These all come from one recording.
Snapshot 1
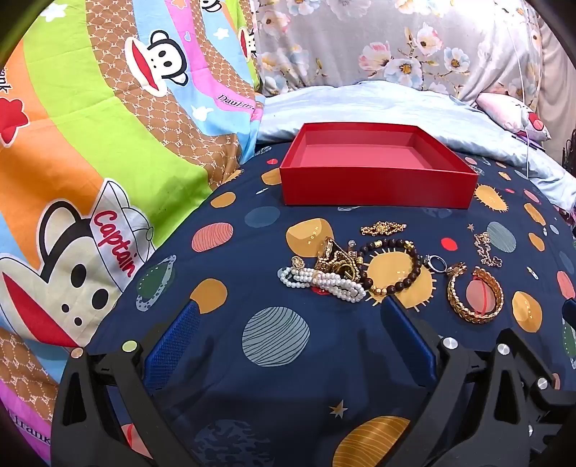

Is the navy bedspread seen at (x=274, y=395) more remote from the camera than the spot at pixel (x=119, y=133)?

no

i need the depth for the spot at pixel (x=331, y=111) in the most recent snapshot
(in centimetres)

53.3

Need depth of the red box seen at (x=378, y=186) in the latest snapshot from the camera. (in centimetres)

22.6

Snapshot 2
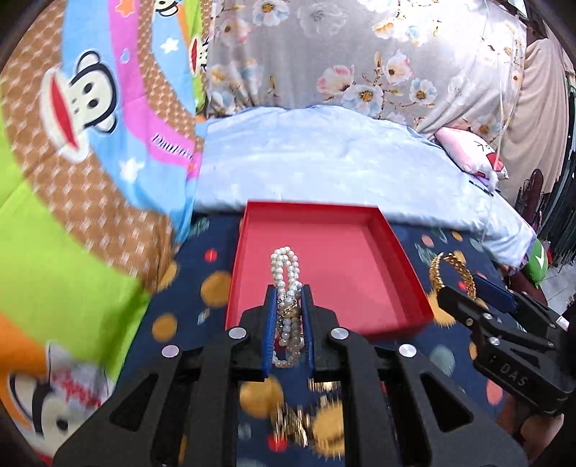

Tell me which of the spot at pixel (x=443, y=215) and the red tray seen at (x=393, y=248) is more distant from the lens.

spot at pixel (x=443, y=215)

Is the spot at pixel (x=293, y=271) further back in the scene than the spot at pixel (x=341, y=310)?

no

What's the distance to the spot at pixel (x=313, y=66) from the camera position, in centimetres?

82.2

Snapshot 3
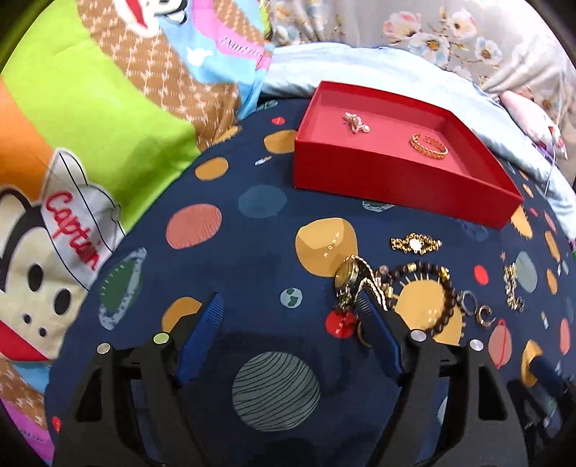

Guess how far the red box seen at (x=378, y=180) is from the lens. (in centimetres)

16.7

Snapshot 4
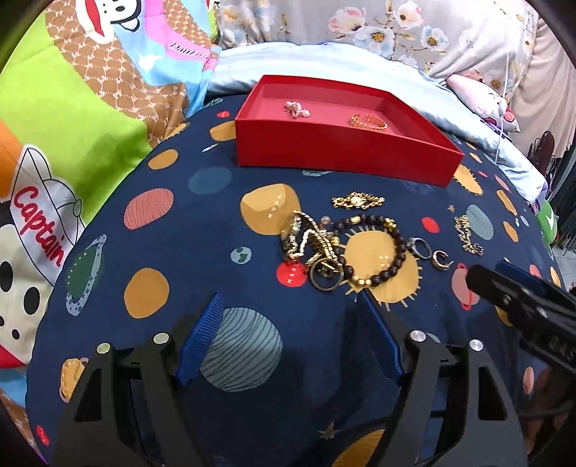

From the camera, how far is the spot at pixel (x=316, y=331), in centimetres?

11.4

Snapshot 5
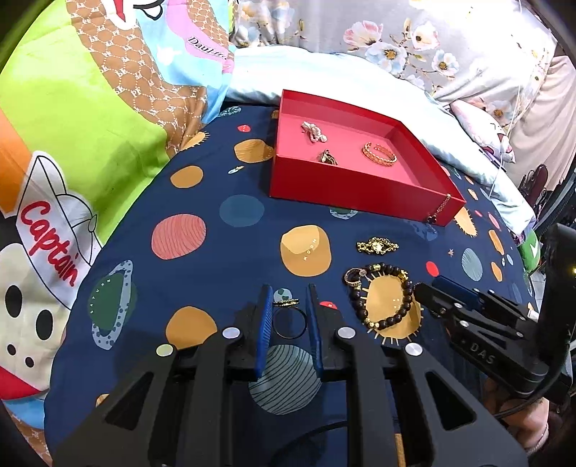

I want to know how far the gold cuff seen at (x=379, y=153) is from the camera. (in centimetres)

33.5

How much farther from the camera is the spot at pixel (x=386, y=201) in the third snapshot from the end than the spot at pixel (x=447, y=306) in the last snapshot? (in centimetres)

5.1

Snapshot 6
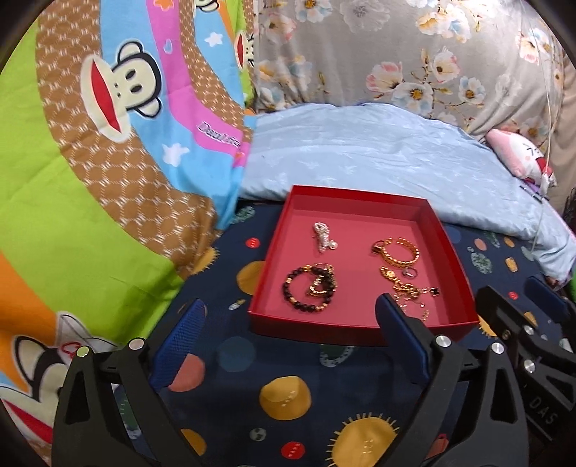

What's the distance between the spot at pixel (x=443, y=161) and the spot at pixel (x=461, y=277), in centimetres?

50.4

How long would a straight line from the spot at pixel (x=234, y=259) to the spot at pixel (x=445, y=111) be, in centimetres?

118.8

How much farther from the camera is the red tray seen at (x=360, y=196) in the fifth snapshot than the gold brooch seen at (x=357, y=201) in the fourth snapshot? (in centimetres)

2.9

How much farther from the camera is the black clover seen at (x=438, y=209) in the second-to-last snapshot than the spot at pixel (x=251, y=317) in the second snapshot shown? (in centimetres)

13.3

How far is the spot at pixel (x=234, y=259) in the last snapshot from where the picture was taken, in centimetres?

30.2

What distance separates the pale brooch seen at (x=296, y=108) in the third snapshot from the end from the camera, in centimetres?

29.4

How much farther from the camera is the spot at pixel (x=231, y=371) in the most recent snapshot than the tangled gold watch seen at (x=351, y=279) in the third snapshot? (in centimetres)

5.8

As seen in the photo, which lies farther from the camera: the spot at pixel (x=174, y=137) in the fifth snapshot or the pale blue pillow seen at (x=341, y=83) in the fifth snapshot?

pale blue pillow seen at (x=341, y=83) in the fifth snapshot

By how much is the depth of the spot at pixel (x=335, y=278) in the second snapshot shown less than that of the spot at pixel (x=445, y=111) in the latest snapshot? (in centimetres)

46.1

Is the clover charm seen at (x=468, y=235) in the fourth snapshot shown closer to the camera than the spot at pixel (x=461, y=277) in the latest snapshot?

yes

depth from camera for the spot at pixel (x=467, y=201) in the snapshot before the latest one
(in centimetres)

32.7

